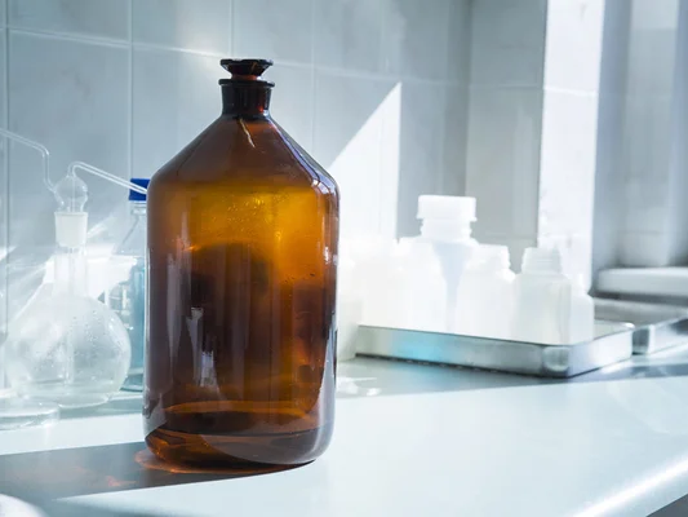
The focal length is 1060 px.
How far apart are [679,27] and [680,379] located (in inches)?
41.2

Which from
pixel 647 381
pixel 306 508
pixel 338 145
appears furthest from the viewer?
pixel 338 145

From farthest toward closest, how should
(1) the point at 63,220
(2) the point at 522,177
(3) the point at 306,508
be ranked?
(2) the point at 522,177
(1) the point at 63,220
(3) the point at 306,508

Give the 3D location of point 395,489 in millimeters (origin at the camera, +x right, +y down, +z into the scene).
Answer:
(37, 166, 765)

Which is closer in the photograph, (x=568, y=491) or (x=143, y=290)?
(x=568, y=491)

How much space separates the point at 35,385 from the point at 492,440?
44 cm

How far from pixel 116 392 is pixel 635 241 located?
51.7 inches

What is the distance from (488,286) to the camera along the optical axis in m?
1.34

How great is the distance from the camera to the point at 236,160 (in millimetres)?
804

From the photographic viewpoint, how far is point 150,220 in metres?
0.83

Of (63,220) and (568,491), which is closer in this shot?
(568,491)

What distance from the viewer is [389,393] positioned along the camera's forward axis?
1.13 metres

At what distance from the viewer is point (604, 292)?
2.04m

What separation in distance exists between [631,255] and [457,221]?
0.83 meters

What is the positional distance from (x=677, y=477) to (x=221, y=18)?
767mm

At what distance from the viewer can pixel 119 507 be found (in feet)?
2.34

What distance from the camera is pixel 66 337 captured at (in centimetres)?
101

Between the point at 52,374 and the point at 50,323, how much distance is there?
58 millimetres

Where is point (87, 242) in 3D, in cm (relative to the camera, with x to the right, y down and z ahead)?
(-28, -2, 114)

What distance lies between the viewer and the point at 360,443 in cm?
90

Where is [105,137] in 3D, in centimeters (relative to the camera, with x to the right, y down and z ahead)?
(-26, -13, 115)

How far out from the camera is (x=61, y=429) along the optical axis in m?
0.93

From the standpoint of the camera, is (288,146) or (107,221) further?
(107,221)
